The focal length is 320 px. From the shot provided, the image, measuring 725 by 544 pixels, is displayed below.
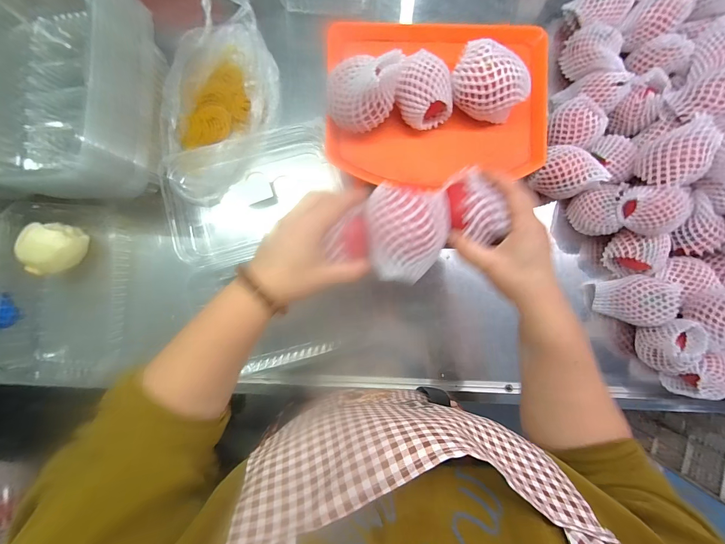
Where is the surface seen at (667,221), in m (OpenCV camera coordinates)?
(0.415, -0.069, 0.431)

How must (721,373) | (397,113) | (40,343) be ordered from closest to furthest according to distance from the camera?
(397,113) → (721,373) → (40,343)

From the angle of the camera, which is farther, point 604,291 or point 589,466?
point 604,291

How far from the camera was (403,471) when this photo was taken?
0.615 ft

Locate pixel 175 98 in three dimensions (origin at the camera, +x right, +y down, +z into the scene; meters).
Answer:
(-0.293, -0.272, 0.496)

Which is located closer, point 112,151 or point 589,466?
point 589,466

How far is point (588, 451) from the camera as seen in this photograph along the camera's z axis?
0.322 metres

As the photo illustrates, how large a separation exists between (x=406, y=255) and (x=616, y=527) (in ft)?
0.788

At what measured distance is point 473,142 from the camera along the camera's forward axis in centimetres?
42.3

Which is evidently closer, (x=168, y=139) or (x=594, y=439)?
(x=594, y=439)

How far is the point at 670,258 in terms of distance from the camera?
0.500 metres

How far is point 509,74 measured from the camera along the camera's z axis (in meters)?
0.360

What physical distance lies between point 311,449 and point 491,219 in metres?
0.257

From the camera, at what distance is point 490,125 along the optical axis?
421mm

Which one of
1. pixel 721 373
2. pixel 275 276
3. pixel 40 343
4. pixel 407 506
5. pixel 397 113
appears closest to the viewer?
pixel 407 506

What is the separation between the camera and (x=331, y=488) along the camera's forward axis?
0.634 ft

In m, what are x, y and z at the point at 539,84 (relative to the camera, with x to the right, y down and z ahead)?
(0.231, -0.244, 0.412)

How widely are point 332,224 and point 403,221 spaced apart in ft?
0.228

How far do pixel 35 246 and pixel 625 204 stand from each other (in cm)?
86.7

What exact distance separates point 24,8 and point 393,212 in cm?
60.8

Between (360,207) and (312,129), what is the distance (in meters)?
0.263

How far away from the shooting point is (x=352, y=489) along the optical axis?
0.621ft

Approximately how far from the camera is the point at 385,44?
427mm
